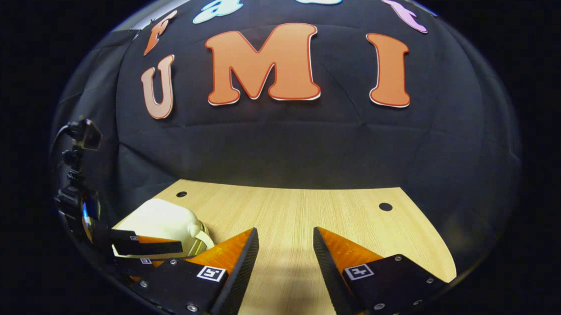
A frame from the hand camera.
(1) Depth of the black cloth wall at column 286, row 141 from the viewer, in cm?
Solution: Roughly 53.0 centimeters.
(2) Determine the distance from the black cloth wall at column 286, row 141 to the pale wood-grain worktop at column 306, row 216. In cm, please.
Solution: About 29.1 centimeters apart.
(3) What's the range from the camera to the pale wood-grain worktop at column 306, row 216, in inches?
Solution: It's 19.1 inches away.
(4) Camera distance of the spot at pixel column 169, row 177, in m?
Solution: 0.739 meters.
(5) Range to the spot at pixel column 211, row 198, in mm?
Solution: Approximately 606 millimeters.
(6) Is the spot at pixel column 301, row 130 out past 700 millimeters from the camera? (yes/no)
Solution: no
